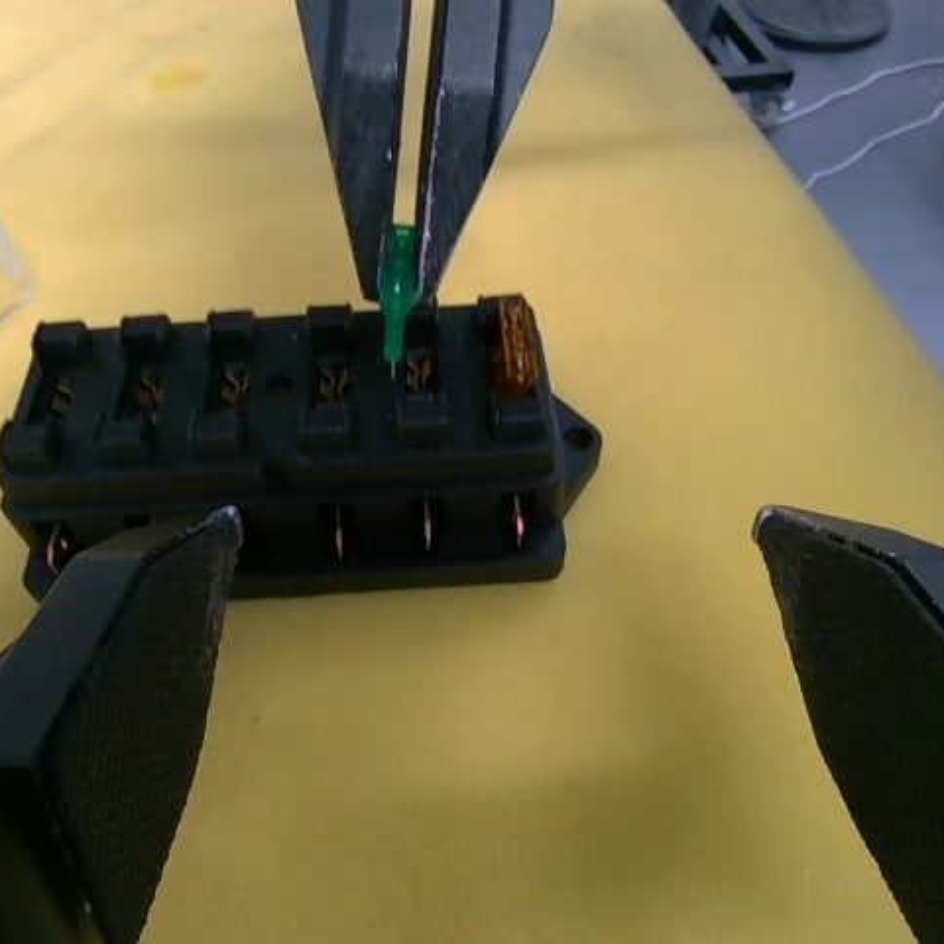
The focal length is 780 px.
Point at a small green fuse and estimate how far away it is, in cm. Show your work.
Position in the image: (400, 295)
Edges: (397, 225), (397, 364)
Size in pixels = 364 - 225 = 139 px
True size ≈ 2.2 cm
Distance from the camera = focal length * true size / size in pixels = 780 * 2.2 / 139 = 12.3 cm
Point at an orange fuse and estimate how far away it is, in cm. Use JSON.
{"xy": [512, 347], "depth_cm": 12.1}
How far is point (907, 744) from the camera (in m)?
0.070
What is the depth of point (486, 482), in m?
0.118
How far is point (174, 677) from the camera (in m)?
0.078
